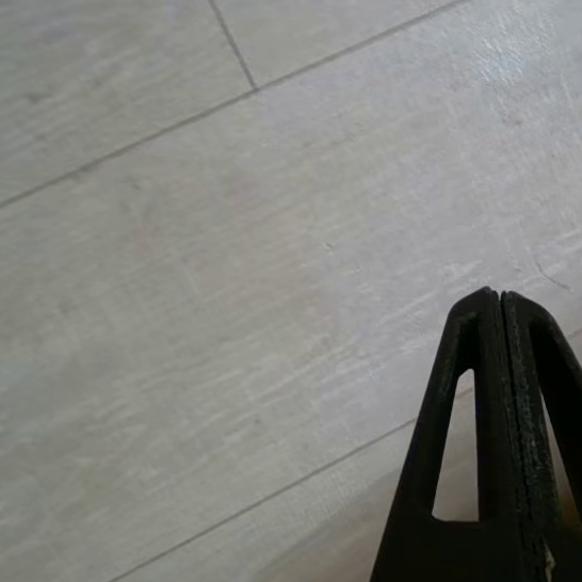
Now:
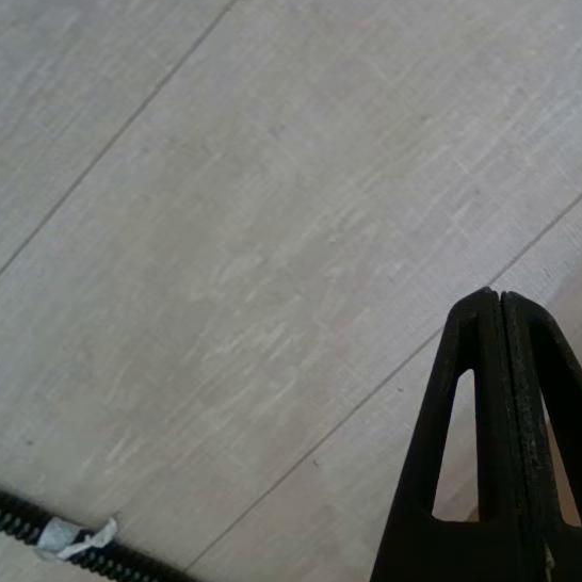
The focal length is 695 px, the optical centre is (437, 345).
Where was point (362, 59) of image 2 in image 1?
[180, 269]
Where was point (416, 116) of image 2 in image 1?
[217, 336]
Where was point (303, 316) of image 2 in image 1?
[30, 499]
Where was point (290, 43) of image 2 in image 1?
[109, 232]
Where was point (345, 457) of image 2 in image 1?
out of view
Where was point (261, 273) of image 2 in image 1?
out of view
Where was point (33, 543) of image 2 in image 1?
out of view
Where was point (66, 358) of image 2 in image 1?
out of view
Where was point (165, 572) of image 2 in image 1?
out of view
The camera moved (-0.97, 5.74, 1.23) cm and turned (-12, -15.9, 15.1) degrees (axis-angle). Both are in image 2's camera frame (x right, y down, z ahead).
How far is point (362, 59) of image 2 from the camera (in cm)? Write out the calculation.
In image 1: (180, 269)
Lens distortion: small
Without the rotation = (180, 269) rotated by (12, 15.9, -15.1) degrees = (348, 171)
Parallax in y = 171 - 59 = 112 px
Pixels from centre = 171 - 345 = -174 px
Depth = (focal length * move down - pixels from centre * move ahead) / parallax = (695 * 5.74 - (-174) * 1.23) / 112 = (3989.3 - (-214.02)) / 112 = 4203.32 / 112 = 37.5 cm
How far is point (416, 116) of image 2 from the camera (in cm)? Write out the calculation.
In image 1: (217, 336)
Lens distortion: small
Without the rotation = (217, 336) rotated by (12, 15.9, -15.1) degrees = (399, 224)
Parallax in y = 224 - 116 = 108 px
Pixels from centre = 224 - 345 = -121 px
Depth = (focal length * move down - pixels from centre * move ahead) / parallax = (695 * 5.74 - (-121) * 1.23) / 108 = (3989.3 - (-148.83)) / 108 = 4138.13 / 108 = 38.3 cm
